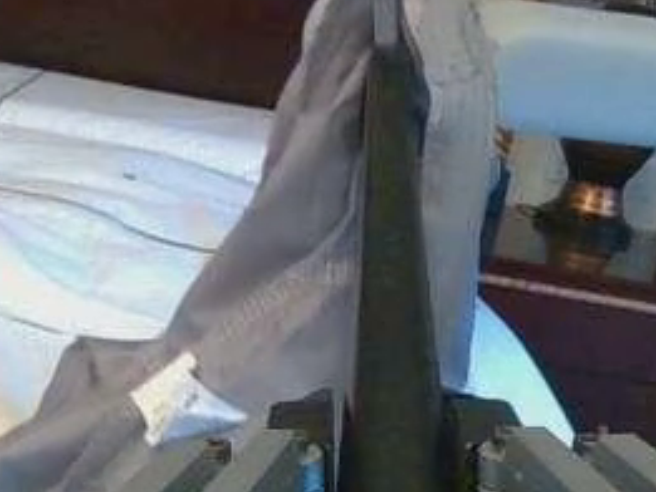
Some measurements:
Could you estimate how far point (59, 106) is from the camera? 1.45 meters
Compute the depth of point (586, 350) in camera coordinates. 1.47 meters
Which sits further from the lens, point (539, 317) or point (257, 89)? Point (257, 89)
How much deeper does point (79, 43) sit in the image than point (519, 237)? 0.24 meters
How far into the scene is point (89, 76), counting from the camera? 1.84 meters
